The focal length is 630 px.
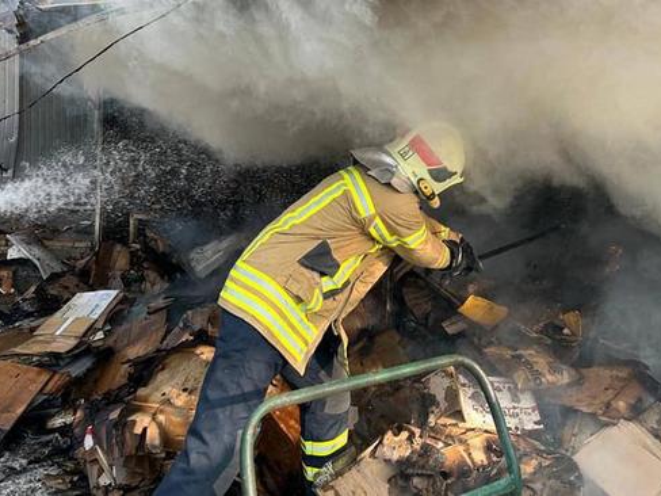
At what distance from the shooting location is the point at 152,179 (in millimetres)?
5846

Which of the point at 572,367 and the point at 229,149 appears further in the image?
the point at 229,149

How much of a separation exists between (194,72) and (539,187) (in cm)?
278

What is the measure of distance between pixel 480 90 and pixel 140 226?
3.19m

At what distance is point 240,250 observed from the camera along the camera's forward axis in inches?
192

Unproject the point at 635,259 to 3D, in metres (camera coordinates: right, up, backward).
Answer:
(2.18, -0.08, -4.40)

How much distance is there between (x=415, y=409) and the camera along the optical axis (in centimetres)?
352

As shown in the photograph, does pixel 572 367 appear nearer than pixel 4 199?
Yes

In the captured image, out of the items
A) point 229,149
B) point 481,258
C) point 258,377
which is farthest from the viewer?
point 229,149

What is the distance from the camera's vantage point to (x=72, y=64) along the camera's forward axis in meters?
5.71

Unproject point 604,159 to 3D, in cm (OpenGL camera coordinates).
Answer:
(181, 59, -408)

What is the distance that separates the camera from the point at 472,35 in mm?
3556

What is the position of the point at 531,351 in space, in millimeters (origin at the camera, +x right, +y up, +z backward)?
(1291, -665, -3983)

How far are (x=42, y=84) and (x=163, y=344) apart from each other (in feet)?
11.4

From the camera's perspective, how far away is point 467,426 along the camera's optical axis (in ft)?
11.3

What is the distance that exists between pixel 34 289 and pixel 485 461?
12.5 feet

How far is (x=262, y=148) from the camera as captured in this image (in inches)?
213

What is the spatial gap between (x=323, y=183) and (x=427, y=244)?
1.96ft

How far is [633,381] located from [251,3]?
11.1ft

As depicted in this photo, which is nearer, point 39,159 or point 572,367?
point 572,367

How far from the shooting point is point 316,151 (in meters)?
5.22

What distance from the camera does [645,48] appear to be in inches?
124

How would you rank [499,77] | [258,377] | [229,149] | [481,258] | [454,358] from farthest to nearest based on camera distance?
1. [229,149]
2. [481,258]
3. [499,77]
4. [258,377]
5. [454,358]
